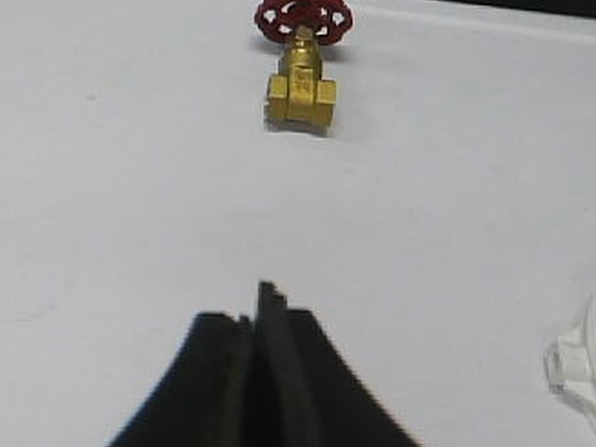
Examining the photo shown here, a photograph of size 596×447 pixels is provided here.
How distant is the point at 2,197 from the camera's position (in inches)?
15.93

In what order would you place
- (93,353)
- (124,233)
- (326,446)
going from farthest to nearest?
(124,233) → (93,353) → (326,446)

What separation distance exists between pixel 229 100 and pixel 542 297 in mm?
183

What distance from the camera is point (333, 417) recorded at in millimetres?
93

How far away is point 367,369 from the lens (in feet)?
1.26

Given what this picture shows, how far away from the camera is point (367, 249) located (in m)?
0.42

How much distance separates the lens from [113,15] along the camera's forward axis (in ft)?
1.61

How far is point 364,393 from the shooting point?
3.92 inches

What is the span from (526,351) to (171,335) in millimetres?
155

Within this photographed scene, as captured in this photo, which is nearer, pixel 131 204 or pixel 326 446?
pixel 326 446

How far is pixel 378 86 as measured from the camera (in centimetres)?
49.0

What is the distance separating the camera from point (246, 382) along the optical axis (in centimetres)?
10.5

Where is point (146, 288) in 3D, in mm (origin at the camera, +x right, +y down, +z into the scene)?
(-66, 28, 389)

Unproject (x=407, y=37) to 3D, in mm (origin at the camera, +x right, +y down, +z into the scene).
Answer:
(64, -109, 518)

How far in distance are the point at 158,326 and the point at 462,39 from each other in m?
0.26

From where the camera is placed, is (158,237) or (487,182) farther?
(487,182)

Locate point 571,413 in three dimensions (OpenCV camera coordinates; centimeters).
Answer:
(11.4, 7.9, 38.8)

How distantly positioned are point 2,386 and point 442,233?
212mm

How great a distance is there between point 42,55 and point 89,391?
7.71 inches

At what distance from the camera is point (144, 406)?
0.10 meters

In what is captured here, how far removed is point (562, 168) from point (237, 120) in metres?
0.17

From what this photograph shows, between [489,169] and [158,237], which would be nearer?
[158,237]

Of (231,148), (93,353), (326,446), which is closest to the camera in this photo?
(326,446)
